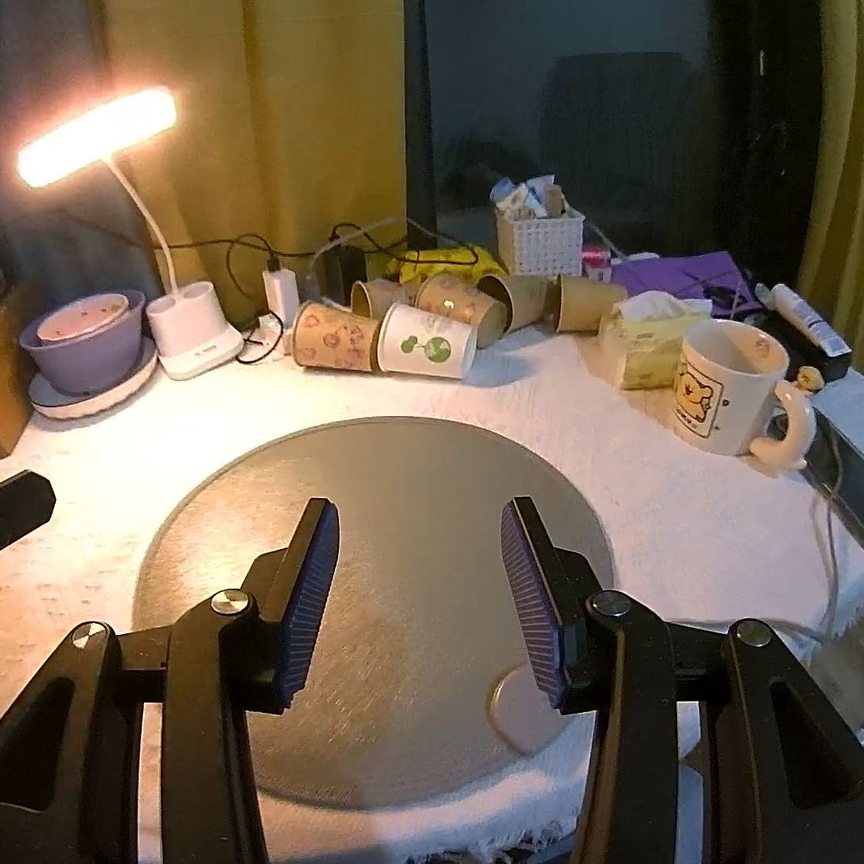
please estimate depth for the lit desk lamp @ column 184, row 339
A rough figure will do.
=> It's about 53 centimeters away.
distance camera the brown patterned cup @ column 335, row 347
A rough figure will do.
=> Roughly 48 centimeters.
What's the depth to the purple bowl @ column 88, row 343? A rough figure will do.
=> About 43 centimeters.
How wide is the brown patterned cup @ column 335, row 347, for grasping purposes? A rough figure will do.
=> 9 centimeters or so.
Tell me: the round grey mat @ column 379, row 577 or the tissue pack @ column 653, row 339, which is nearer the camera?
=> Should be the round grey mat.
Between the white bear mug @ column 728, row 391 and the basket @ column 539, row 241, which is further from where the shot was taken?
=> That would be the basket.
